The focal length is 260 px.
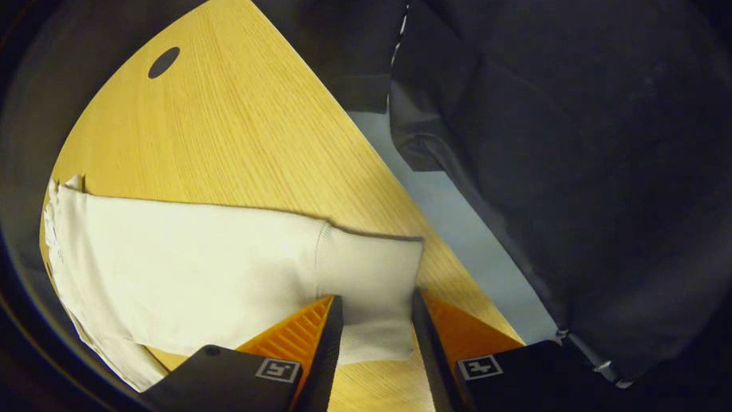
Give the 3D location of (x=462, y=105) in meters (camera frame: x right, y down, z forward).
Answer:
(0.240, -0.278, 0.554)

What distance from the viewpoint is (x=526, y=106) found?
369 millimetres

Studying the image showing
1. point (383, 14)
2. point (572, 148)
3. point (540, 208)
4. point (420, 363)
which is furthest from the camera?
point (540, 208)

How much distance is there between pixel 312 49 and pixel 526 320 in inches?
55.44

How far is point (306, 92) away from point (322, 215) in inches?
4.25

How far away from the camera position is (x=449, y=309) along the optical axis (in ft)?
0.412

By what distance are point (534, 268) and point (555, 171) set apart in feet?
1.550

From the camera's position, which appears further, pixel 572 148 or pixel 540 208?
pixel 540 208

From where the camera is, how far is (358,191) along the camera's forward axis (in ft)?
0.533

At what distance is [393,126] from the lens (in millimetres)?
984

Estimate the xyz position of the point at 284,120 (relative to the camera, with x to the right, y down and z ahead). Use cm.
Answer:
(-6.1, -7.1, 17.3)

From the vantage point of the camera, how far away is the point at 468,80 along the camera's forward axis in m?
0.457

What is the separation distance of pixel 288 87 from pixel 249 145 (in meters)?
0.062

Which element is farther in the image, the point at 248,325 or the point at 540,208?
the point at 540,208

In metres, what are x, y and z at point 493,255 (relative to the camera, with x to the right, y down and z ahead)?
(0.519, 0.241, 0.941)

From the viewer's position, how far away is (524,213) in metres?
0.626

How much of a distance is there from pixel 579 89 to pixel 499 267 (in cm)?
88.0

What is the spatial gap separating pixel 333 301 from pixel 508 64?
46.2 cm

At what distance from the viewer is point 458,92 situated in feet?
1.726

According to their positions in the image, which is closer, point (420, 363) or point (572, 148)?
point (420, 363)

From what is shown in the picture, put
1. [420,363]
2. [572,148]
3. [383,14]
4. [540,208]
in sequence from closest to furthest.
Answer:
1. [420,363]
2. [572,148]
3. [383,14]
4. [540,208]

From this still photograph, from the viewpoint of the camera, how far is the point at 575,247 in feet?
1.610

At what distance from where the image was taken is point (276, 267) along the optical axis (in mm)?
158
